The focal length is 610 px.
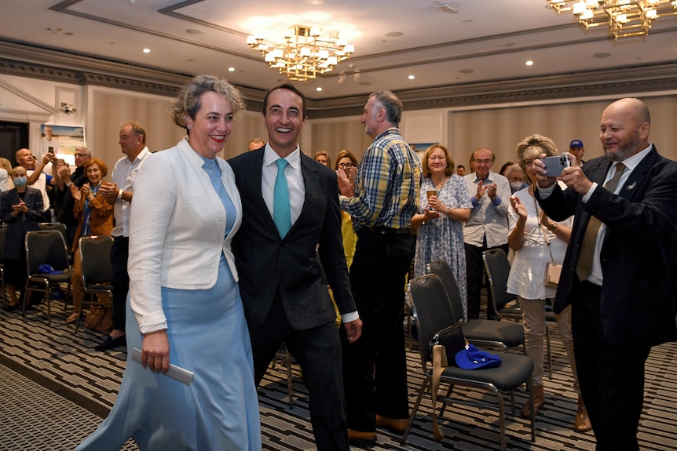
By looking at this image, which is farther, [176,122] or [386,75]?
[386,75]

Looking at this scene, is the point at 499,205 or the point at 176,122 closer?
the point at 176,122

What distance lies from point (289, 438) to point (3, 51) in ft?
30.9

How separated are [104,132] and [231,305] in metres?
10.7

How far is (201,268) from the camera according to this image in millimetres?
2057

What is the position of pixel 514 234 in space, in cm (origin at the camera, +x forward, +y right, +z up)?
(383, 111, -5)

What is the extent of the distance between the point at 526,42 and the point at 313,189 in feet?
26.8

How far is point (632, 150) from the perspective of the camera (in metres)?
2.58

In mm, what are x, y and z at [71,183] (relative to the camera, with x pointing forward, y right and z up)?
(6688, -2943, 468)

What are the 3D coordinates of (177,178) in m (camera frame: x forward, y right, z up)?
(2.02, -0.54, 0.16)

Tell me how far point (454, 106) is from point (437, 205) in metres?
9.72

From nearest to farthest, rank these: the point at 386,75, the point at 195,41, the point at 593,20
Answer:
the point at 593,20 → the point at 195,41 → the point at 386,75

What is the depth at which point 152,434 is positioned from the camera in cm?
213

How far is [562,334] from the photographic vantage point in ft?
12.4

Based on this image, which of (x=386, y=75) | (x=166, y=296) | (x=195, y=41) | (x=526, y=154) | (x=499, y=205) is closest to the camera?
(x=166, y=296)

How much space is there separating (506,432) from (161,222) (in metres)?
2.48

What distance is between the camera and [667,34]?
29.0 feet

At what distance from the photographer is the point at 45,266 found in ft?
20.7

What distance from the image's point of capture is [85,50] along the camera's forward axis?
34.8 feet

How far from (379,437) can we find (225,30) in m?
7.20

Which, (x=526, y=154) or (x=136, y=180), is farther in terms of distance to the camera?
(x=526, y=154)

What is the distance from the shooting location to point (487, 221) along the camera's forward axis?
6.55m

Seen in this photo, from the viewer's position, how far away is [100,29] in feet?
29.8
